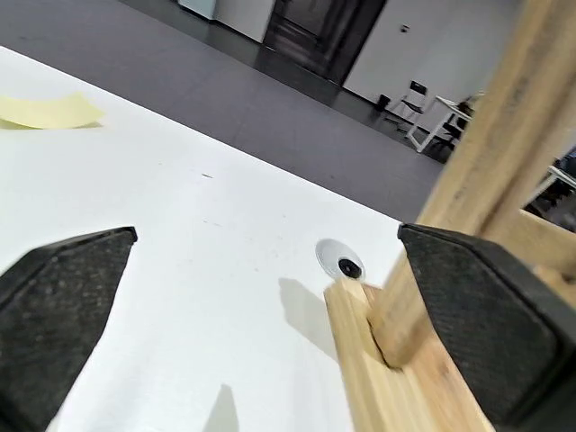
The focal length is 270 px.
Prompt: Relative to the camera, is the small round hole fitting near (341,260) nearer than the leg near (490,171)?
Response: No

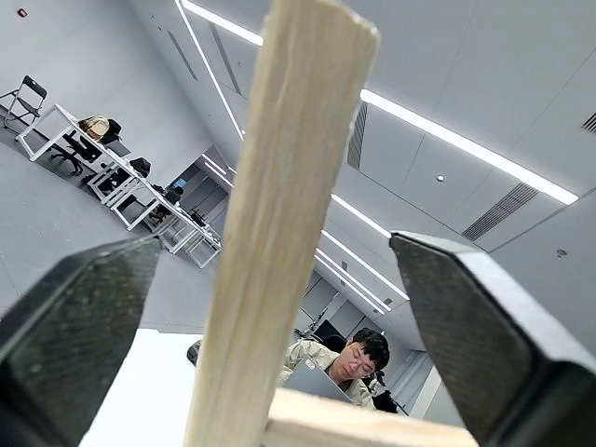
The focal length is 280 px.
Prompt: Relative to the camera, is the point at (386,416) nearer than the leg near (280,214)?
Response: No

